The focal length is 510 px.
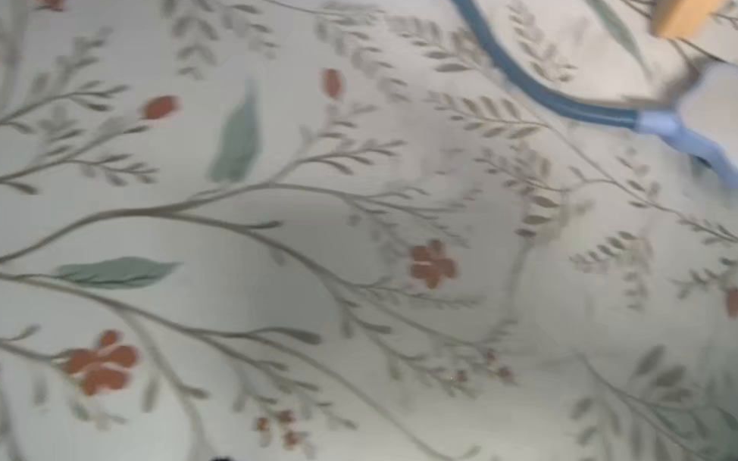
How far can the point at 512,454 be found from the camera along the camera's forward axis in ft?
0.491

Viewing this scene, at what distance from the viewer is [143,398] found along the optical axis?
155 mm

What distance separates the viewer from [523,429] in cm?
15.1

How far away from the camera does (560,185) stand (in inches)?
6.46

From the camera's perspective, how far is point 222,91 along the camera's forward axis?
170 millimetres

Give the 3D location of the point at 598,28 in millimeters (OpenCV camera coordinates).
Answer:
(87, -72, 175)

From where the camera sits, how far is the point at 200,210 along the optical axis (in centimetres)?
16.4

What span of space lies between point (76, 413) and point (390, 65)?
0.126 m

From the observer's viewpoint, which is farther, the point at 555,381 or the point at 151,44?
the point at 151,44

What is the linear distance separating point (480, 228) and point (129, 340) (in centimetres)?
10.2

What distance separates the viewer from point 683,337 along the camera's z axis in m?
0.154

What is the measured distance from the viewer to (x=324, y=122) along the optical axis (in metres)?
0.168

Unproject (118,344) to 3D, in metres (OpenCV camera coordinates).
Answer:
(-0.063, 0.028, 0.157)

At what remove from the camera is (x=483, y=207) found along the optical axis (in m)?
0.163

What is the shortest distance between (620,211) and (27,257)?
6.89 inches

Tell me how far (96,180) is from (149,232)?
0.021m

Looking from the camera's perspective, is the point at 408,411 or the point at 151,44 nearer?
the point at 408,411

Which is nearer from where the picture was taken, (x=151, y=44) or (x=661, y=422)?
(x=661, y=422)

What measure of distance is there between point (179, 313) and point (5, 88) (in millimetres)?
79

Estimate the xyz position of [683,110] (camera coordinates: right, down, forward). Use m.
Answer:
(0.110, -0.039, 0.156)

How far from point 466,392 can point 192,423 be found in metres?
0.074
